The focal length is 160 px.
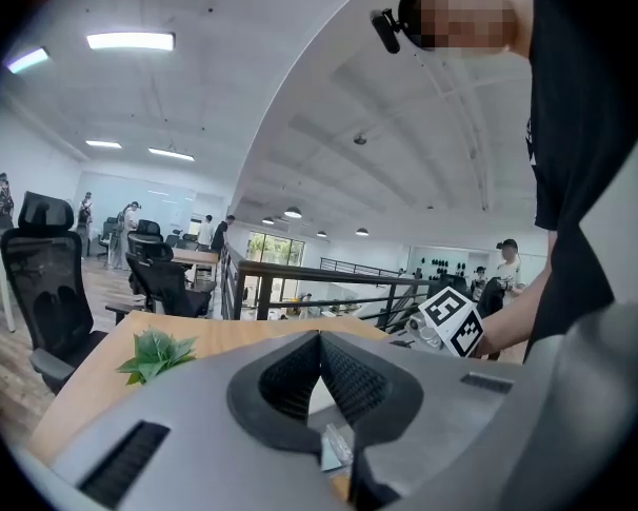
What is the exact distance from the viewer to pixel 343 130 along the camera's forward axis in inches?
109.01

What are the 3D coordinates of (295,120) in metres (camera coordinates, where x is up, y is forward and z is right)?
(2.771, 2.663, -0.491)

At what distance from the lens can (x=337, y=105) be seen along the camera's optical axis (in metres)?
2.149

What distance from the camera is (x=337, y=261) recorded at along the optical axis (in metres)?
7.248

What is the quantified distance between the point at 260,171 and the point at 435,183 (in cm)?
535.9

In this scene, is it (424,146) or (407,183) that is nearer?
(424,146)

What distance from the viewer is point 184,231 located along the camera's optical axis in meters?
3.774

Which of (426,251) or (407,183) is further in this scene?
(426,251)

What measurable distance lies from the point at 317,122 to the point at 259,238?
15.394 ft

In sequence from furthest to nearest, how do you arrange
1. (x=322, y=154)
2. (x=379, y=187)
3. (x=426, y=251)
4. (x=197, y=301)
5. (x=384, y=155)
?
(x=426, y=251) > (x=379, y=187) > (x=322, y=154) > (x=384, y=155) > (x=197, y=301)

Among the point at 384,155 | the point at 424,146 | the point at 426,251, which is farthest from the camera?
the point at 426,251

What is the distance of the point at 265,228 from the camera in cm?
628.1

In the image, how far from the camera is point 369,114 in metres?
2.196

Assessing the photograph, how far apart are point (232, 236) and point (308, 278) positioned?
19.056 feet

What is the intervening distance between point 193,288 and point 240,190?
230.3cm

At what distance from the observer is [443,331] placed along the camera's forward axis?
17.0 centimetres

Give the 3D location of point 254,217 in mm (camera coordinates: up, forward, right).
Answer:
(1552, 6161, -2654)

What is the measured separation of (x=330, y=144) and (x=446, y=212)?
15.647 ft

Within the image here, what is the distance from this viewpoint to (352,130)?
2708mm

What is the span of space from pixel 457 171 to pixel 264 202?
656.8cm

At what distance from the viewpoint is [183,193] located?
3.730 metres

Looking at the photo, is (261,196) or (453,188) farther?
(261,196)

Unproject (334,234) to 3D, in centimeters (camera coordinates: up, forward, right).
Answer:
(96.2, 716.9, 69.6)
